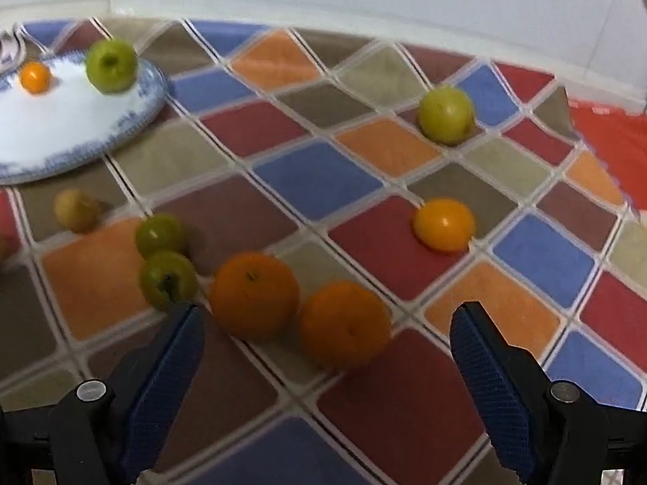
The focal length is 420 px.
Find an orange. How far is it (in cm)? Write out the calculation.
Location: (342, 320)
Edge pixels: (299, 324), (390, 324)
Size in the image = 390 - 299 = 91 px
Real size ≈ 4.0 cm
Depth = focal length · real size / size in the image = 420 · 4.0 / 91 = 18.5 cm
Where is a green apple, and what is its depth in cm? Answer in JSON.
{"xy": [109, 61], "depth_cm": 31.3}
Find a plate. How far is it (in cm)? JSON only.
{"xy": [7, 137], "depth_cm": 27.1}
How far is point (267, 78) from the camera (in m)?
0.396
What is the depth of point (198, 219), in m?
0.244
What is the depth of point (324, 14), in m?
0.414
